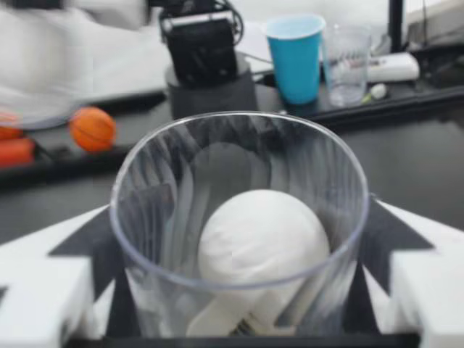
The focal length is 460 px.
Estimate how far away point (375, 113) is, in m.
0.652
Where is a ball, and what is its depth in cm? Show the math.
Location: (92, 127)
Opposite edges: (70, 129), (115, 129)
Apparent span = 115 - 70 = 45 px
Real span ≈ 6.1 cm
Distance from the camera = focal length × real span / apparent span = 460 × 6.1 / 45 = 62.4 cm
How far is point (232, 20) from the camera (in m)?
0.577
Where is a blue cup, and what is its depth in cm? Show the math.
Location: (297, 65)
Opposite edges: (293, 15), (302, 104)
Apparent span = √((302 - 293)² + (104 - 15)²) = 89 px
Real span ≈ 13.3 cm
Distance from the camera = focal length × real span / apparent span = 460 × 13.3 / 89 = 68.7 cm
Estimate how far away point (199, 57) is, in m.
0.587
